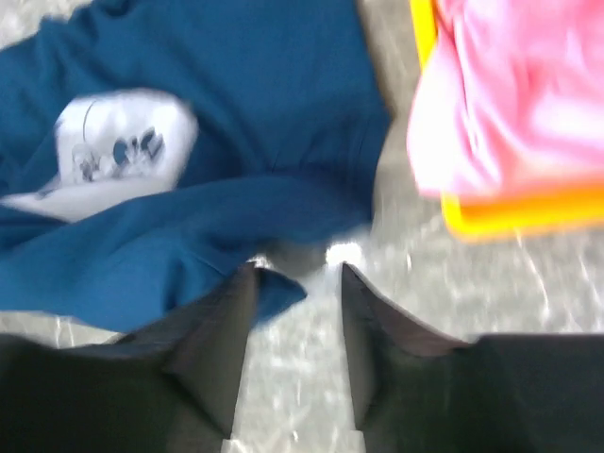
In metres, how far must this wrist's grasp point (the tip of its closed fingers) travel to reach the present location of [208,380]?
0.073

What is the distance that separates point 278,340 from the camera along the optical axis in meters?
0.405

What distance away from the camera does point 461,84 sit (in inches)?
8.75

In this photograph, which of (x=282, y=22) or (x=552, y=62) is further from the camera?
(x=282, y=22)

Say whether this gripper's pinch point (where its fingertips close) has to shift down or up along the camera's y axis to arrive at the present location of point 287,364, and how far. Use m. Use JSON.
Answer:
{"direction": "down", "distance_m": 0.137}

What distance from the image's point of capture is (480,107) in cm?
22.0

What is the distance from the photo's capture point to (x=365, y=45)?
292 mm

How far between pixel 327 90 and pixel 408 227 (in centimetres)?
13.7

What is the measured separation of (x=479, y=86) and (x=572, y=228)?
5.97 inches

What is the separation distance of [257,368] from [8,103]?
0.406m

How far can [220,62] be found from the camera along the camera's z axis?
32.5 centimetres

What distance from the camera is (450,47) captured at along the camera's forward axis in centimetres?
22.4

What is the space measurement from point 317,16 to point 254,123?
4.00 inches

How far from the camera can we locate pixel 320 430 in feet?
1.391

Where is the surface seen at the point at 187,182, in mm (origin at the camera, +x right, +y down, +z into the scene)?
(-112, -38, 339)

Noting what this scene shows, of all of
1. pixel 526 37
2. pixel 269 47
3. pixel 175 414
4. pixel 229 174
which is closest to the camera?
pixel 175 414

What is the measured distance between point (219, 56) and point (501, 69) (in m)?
0.228

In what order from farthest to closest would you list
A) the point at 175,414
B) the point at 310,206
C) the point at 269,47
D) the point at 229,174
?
the point at 229,174
the point at 269,47
the point at 310,206
the point at 175,414

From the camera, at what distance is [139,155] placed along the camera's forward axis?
352mm

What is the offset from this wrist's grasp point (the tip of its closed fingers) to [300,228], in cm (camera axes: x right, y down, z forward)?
(-0.1, -1.5, 13.0)

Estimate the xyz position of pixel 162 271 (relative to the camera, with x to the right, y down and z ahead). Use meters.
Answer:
(-0.089, 0.028, 0.224)

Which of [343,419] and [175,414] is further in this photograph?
[343,419]

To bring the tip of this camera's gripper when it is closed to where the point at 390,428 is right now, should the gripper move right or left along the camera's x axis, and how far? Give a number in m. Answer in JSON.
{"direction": "right", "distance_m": 0.019}

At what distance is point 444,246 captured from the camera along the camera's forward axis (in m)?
0.322

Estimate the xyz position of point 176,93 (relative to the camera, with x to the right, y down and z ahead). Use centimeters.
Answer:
(-12.4, -12.2, 34.3)

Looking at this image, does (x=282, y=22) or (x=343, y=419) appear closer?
(x=282, y=22)

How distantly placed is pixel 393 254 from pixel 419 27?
0.609ft
